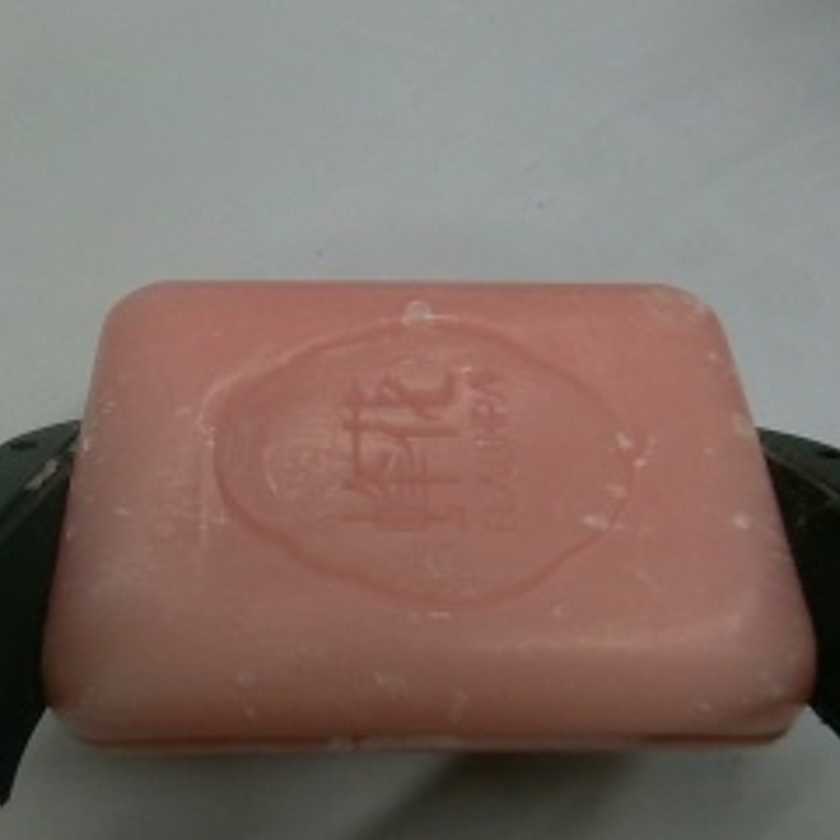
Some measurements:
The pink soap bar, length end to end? 7.2 centimeters
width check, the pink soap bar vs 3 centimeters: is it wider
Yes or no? yes
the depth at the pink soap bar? 7.4 centimeters
